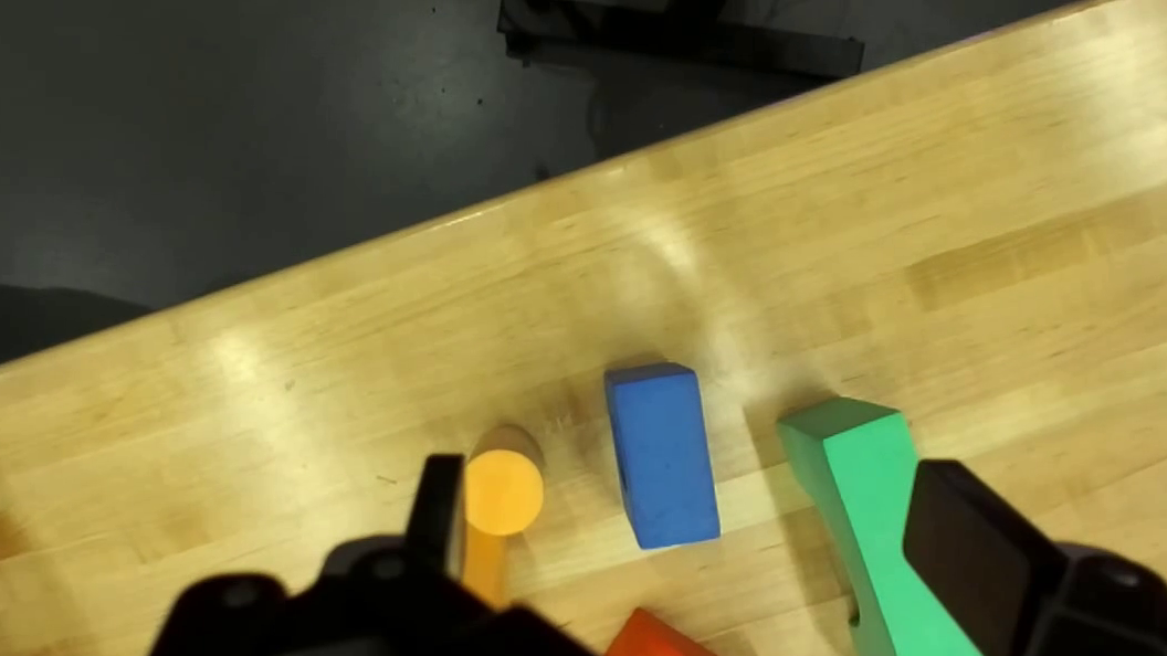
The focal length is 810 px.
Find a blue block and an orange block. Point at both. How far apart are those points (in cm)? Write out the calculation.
Blue block: pixel (651, 393), depth ≈ 34.8 cm
Orange block: pixel (651, 653), depth ≈ 40.6 cm
Gap in the image plane ≈ 13.0 cm
Depth gap = 40.6 - 34.8 = 5.8 cm
Distance = √(gap in the image plane² + depth gap²) = √(13.0² + 5.8²) = 14.2 cm
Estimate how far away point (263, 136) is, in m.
1.44
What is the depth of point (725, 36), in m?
1.35
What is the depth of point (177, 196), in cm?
145.0
